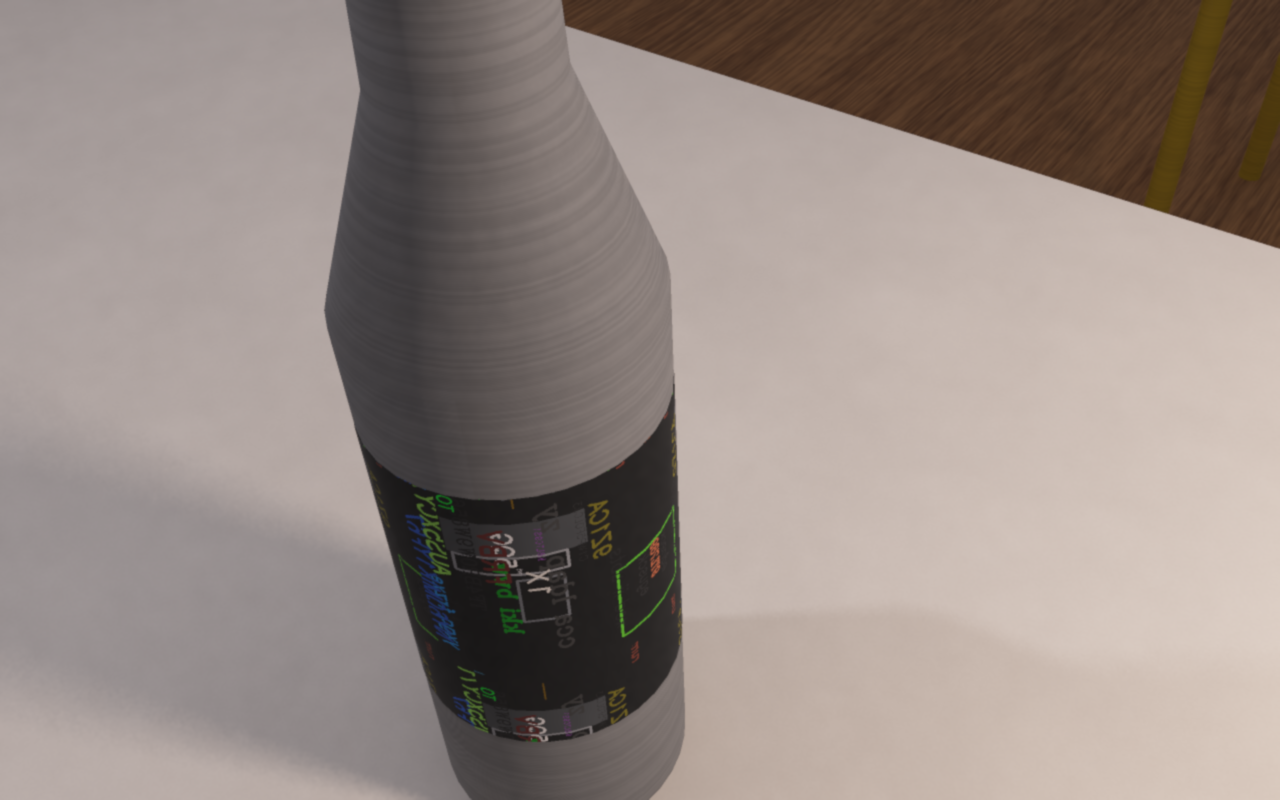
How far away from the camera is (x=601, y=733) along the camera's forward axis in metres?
0.255

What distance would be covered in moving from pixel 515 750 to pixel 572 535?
0.070 m

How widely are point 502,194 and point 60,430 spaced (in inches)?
10.91

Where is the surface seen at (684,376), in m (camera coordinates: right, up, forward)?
(0.015, 0.008, 0.396)

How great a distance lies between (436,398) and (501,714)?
8.9 centimetres

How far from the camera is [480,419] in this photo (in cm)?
18.9

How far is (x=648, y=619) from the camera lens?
0.242 m

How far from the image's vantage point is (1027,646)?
0.312 m

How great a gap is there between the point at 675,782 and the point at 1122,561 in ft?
0.461

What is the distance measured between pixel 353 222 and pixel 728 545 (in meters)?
0.185

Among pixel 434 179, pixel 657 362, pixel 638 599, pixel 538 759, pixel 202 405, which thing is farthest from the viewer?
pixel 202 405

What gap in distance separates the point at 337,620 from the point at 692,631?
0.097m

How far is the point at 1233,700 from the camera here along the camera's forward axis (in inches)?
11.72

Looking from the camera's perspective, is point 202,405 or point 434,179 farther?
point 202,405

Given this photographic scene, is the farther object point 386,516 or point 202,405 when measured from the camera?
point 202,405

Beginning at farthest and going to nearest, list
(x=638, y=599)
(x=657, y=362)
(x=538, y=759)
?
1. (x=538, y=759)
2. (x=638, y=599)
3. (x=657, y=362)

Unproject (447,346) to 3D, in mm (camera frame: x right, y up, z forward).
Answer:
(-29, 8, 183)

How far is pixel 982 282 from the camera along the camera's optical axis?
1.399 feet

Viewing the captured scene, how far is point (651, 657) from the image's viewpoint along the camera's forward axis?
0.251 metres

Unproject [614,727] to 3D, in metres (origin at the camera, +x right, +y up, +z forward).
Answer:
(-0.005, -0.070, 0.256)

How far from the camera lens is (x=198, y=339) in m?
0.422

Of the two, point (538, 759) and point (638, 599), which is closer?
point (638, 599)

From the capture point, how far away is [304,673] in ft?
1.036
